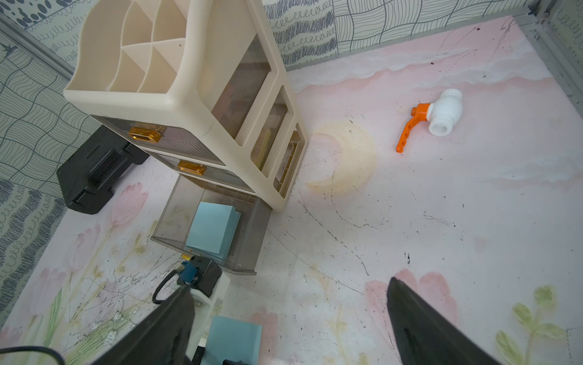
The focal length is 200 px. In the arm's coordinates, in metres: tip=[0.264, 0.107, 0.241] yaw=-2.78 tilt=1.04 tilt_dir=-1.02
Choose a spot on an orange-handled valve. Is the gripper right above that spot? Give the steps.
Orange-handled valve: pixel (420, 110)
Spot straight below the gripper: (338, 307)
Offset right in the image ≈ 0.168 m
Offset up in the image ≈ 0.264 m
Image right, in the arm's axes = (cos(yaw), sin(yaw)) = (cos(-2.78), sin(-2.78)) = (-0.935, -0.354)
Image up, in the arm's axes = (-sin(yaw), cos(yaw)) = (0.354, -0.935)
Move = offset right * image right + offset up * image up = 0.168 * (-0.935, -0.354) + 0.264 * (0.354, -0.935) = (-0.064, -0.306) m
New position = tip + move = (0.264, 0.107) + (-0.064, -0.306) = (0.200, -0.199) m
Distance to move = sqrt((-0.064)^2 + (-0.306)^2) = 0.313 m
Lined up (within 0.02 m)? 0.313 >= 0.02, so no
